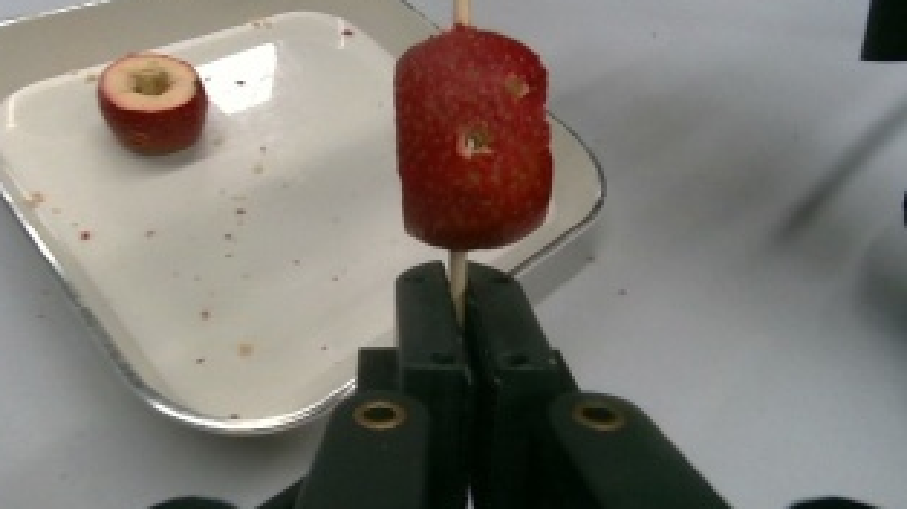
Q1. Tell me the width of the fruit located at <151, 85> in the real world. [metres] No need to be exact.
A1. About 0.03 metres.

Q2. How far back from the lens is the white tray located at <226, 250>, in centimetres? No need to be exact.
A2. About 17 centimetres.

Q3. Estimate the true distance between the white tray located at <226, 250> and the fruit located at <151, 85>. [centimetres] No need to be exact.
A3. About 6 centimetres.

